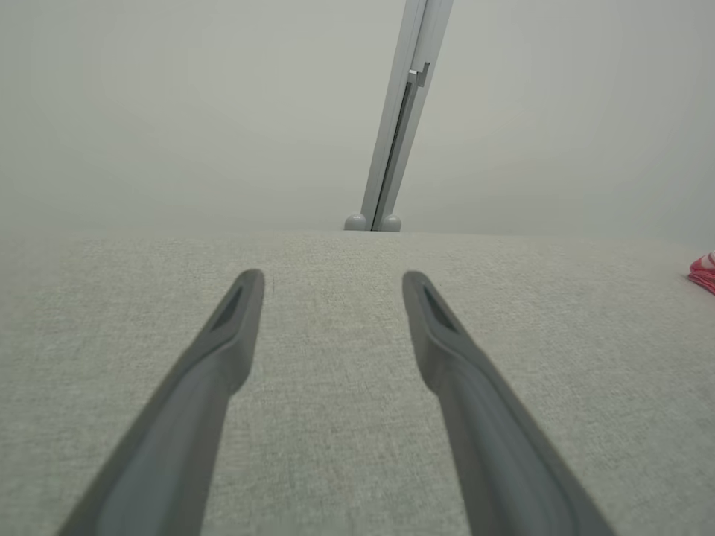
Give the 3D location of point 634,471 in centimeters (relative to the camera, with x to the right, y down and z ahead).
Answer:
(13.6, 10.0, 18.1)

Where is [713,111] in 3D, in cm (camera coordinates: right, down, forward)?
(71.1, -31.3, 71.2)

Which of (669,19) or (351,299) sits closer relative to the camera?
(351,299)

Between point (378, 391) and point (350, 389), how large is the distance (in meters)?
0.01

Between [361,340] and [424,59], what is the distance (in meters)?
0.48

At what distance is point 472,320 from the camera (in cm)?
25.6

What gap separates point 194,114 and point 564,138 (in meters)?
0.63

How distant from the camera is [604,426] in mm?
200

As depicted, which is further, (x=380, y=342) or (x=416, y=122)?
(x=416, y=122)

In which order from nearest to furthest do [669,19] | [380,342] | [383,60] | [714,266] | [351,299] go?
1. [380,342]
2. [351,299]
3. [714,266]
4. [383,60]
5. [669,19]

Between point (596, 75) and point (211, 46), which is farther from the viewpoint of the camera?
point (596, 75)

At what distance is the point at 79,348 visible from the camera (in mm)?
183

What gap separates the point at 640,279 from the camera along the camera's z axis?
36.5cm

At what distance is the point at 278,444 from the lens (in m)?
0.16

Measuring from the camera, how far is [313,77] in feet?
1.67

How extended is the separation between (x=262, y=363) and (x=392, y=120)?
0.49 m

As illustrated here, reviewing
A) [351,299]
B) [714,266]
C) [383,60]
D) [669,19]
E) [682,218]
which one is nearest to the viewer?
[351,299]

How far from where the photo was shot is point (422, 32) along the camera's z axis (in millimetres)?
514

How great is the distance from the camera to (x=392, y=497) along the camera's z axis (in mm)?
151

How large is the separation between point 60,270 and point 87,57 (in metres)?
0.35

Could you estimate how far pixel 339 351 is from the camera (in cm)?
21.2

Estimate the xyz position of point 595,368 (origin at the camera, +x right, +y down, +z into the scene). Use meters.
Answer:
(0.151, 0.064, 0.237)

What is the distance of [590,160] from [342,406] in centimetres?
75.8
